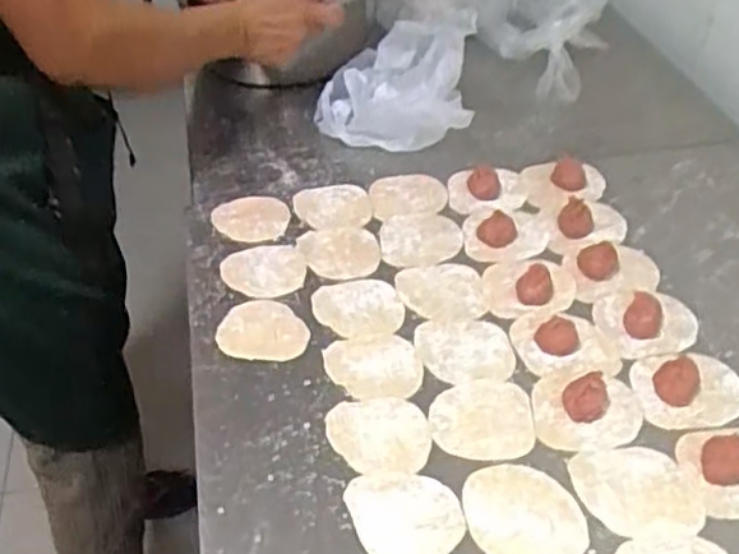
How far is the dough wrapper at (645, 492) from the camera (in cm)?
58.2
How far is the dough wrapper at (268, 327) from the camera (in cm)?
72.9
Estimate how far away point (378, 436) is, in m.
0.632
